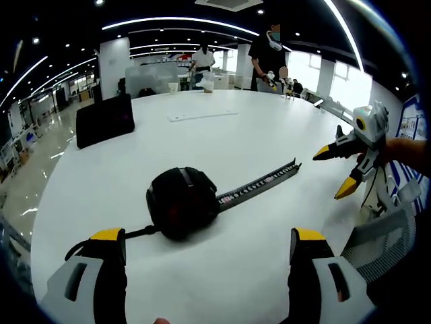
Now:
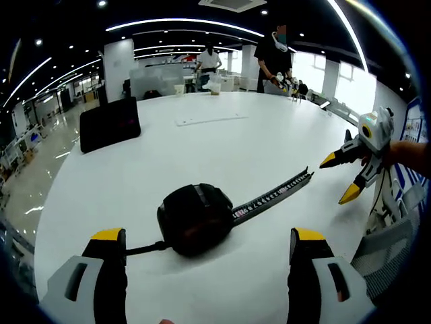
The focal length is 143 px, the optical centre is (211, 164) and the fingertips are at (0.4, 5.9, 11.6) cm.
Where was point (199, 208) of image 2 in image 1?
[184, 190]
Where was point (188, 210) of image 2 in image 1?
[173, 190]
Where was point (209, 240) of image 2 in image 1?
[196, 224]
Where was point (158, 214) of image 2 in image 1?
[147, 196]
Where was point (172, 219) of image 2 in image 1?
[159, 201]
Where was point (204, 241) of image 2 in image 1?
[190, 222]
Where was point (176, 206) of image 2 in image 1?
[163, 188]
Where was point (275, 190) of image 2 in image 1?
[261, 178]
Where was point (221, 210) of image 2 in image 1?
[205, 193]
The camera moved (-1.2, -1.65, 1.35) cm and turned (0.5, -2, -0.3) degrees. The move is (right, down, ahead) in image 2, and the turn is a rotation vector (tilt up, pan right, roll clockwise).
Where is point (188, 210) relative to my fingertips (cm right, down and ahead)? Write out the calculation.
Same point in image 1: (173, 190)
Lens distortion: too large to triangulate
Estimated depth: about 12.9 cm
Right of the camera: about -2.2 cm
Down from the camera: about 4.4 cm
Offset = (right, down, depth) - fingertips = (-2.2, 4.4, 12.9) - (0.4, 5.9, 11.6) = (-2.6, -1.5, 1.3) cm
Is that point where the fingertips would close? maybe
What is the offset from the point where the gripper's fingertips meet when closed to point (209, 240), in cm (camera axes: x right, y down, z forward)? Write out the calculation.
Same point in image 1: (196, 224)
Lens distortion: too large to triangulate
Estimated depth: about 15.6 cm
Right of the camera: about -0.2 cm
Down from the camera: about 9.3 cm
Offset = (right, down, depth) - fingertips = (-0.2, 9.3, 15.6) - (0.4, 5.9, 11.6) = (-0.6, 3.4, 4.0) cm
Is that point where the fingertips would close? no
